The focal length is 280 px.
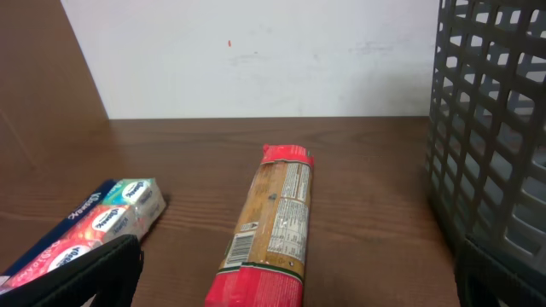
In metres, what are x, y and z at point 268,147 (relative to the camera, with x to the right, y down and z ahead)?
(-0.011, -0.010, 0.467)

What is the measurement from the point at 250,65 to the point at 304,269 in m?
0.431

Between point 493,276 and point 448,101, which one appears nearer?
point 493,276

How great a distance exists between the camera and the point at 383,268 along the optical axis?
290 mm

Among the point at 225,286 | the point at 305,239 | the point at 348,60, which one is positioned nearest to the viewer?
the point at 225,286

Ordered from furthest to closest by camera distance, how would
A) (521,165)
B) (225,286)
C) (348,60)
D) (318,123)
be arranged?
(318,123) → (348,60) → (225,286) → (521,165)

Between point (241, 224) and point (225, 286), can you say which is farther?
point (241, 224)

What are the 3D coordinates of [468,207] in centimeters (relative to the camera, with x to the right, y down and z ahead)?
(17.3, 4.8, 24.4)

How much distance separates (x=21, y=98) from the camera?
1.672 feet

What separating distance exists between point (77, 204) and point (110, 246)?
1.422ft

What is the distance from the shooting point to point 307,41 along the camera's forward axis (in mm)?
540

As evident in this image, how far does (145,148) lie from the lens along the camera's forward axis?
1.840ft

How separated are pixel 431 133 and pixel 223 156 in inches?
13.20

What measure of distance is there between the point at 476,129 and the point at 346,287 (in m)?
0.186

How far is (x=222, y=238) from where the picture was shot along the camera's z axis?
34.3cm

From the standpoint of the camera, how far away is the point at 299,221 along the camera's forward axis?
0.317 metres

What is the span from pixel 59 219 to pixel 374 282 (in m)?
0.430

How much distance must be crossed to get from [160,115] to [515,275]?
717mm

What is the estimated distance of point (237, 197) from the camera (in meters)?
0.408

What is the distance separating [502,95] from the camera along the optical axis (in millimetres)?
181

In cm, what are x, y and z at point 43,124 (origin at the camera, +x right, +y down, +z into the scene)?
(-46.4, -5.9, 55.0)

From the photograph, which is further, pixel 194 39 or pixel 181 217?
pixel 194 39

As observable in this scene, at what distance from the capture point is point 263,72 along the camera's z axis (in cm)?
58.7
